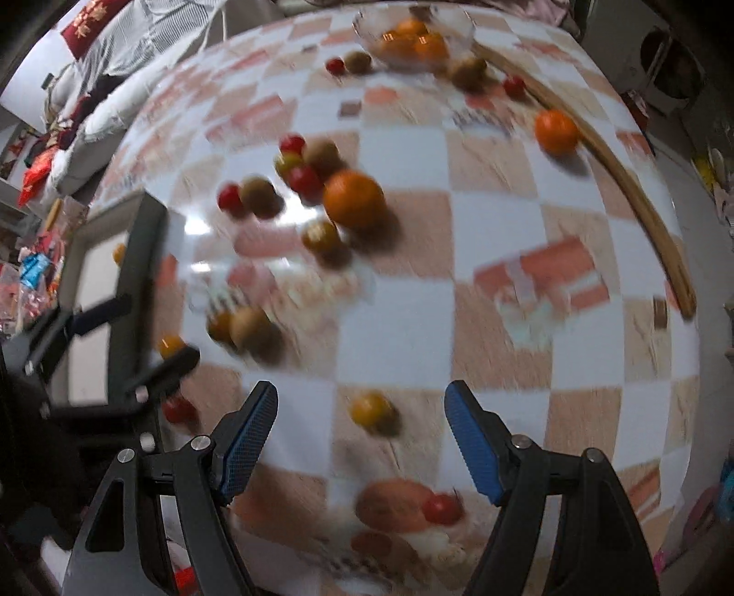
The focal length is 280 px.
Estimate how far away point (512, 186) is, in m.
0.165
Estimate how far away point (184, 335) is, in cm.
19.2
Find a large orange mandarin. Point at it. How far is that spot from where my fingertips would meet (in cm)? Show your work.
Where the fingertips would meet: pixel (362, 390), depth ≈ 12.9 cm
Large orange mandarin: pixel (355, 203), depth ≈ 15.1 cm
Ahead = object depth - fingertip depth = 15.1 - 12.9 = 2.2 cm
Right of the fingertips ≈ -0.4 cm
Down from the fingertips ≈ -9.8 cm
Total distance = √(ahead² + right² + down²) = √(2.2² + (-0.4)² + (-9.8)²) = 10.1 cm
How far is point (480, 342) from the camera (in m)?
0.153
